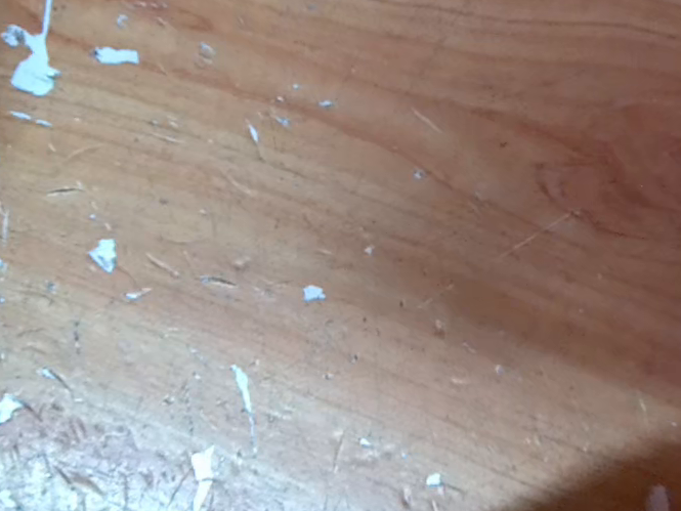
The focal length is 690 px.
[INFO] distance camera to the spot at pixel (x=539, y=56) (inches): 5.6
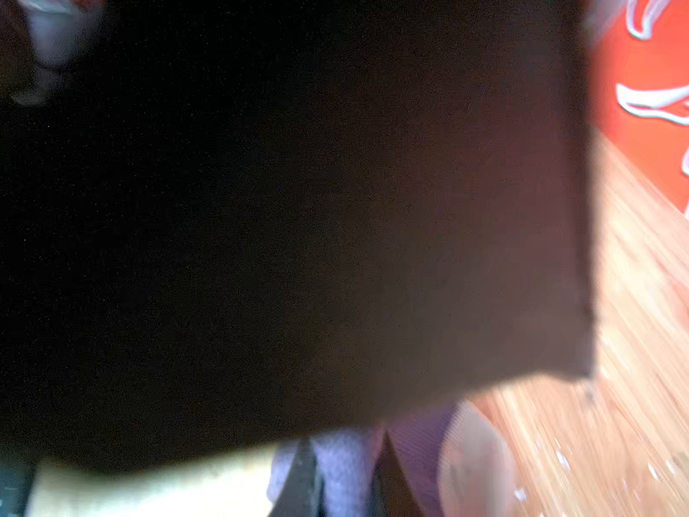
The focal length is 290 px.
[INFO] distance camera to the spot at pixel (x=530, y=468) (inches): 7.7
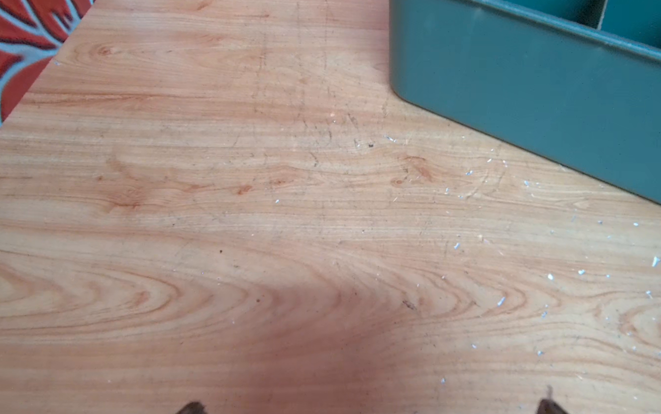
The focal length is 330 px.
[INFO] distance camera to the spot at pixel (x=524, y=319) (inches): 6.4
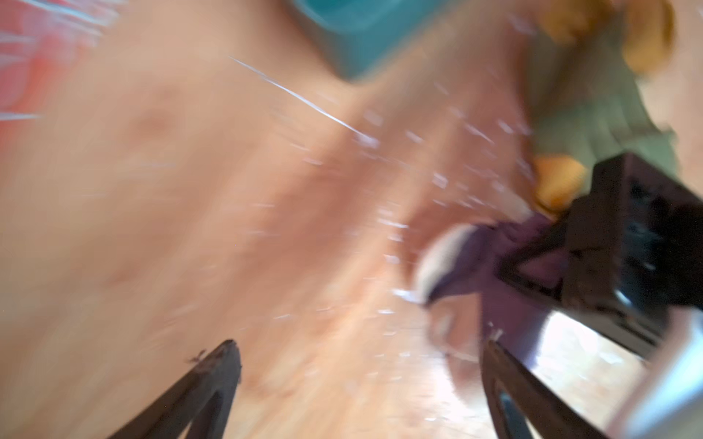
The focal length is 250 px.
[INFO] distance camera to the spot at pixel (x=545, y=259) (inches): 6.7
